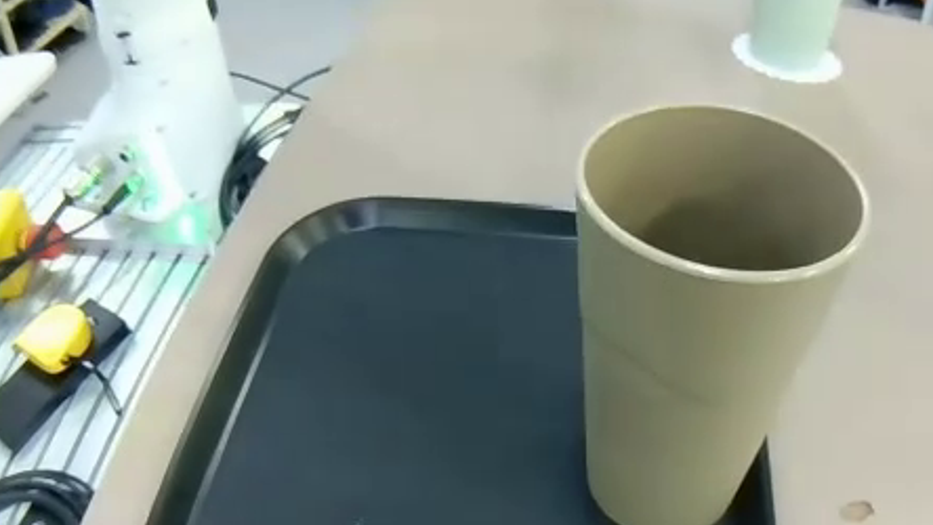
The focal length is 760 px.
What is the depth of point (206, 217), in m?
0.64
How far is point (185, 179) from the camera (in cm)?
62.5
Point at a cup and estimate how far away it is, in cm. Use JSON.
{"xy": [721, 217], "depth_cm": 25.9}
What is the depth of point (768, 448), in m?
0.33
